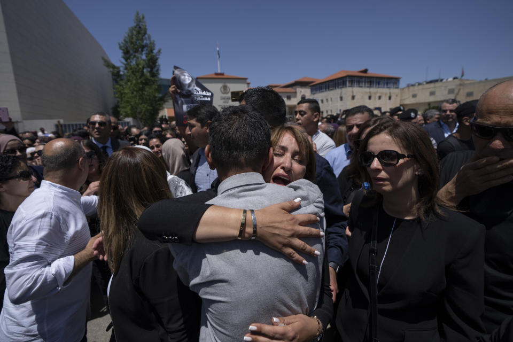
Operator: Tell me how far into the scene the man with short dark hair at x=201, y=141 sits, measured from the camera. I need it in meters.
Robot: 2.19 m
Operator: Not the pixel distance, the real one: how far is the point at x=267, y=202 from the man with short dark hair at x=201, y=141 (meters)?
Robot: 1.00 m
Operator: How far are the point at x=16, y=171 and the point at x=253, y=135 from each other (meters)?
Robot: 1.44 m
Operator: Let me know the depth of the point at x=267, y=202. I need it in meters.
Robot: 1.36 m
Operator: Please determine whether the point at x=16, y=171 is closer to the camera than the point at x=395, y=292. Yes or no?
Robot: no
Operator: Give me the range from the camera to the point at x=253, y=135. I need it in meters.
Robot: 1.38 m
